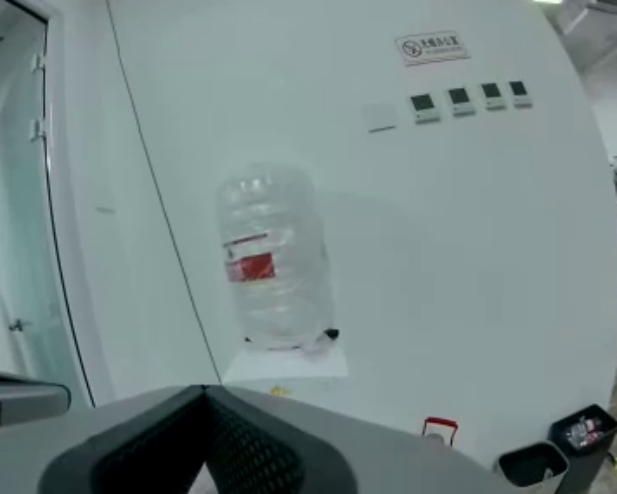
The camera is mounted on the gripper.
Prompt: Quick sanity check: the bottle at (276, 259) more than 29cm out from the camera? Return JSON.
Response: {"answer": true}

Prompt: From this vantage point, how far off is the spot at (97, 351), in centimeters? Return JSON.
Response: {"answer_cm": 61.0}

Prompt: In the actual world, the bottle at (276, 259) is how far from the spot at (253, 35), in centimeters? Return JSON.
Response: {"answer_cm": 81.2}

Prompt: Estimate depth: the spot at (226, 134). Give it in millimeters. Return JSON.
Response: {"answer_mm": 797}

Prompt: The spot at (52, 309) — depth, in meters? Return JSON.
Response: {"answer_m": 0.571}

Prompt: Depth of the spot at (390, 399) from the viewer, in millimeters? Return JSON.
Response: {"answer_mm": 822}

